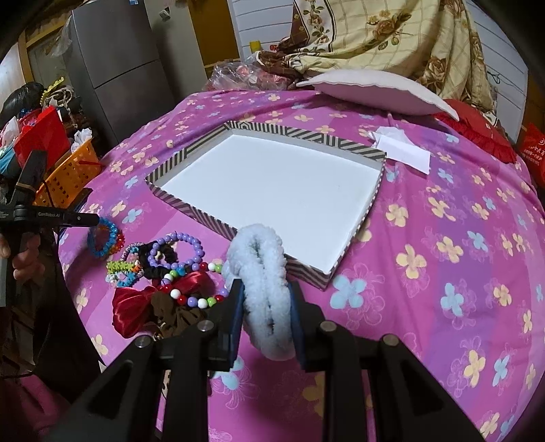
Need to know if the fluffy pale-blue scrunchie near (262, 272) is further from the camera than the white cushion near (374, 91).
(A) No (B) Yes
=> (A) No
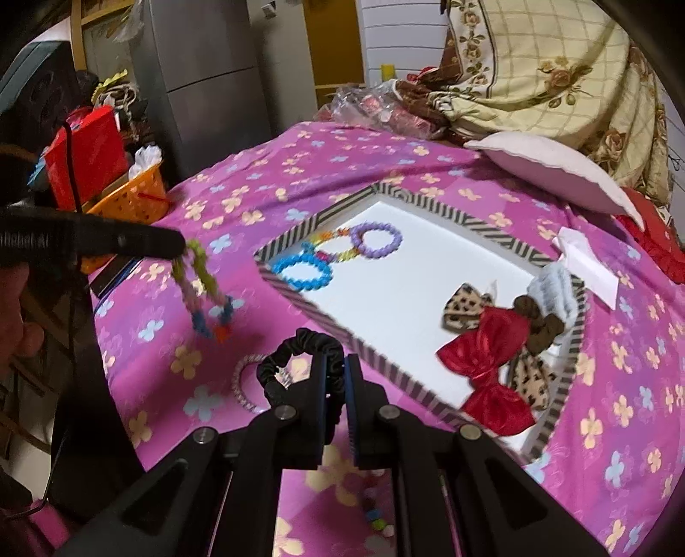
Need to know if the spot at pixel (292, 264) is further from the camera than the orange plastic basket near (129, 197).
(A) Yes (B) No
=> (B) No
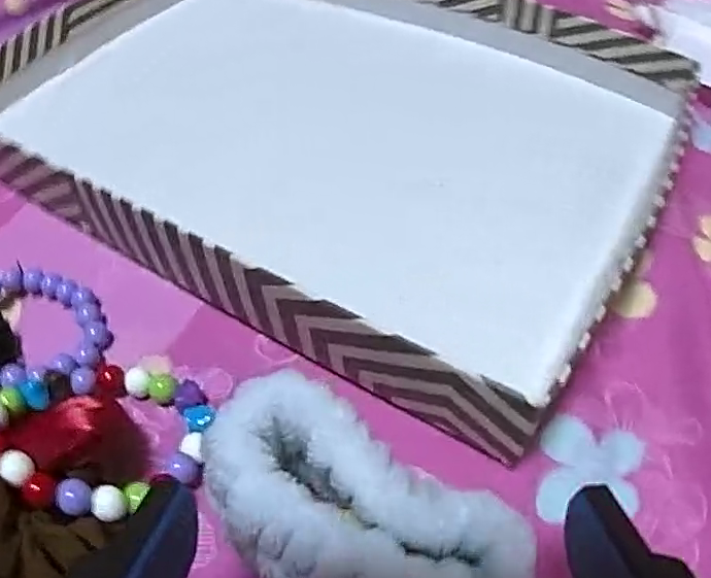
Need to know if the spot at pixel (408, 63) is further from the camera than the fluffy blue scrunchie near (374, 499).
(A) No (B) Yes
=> (B) Yes
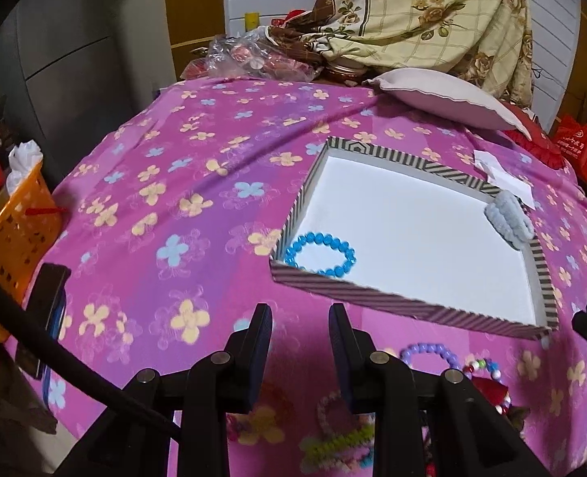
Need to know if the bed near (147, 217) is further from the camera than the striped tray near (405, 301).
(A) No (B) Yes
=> (B) Yes
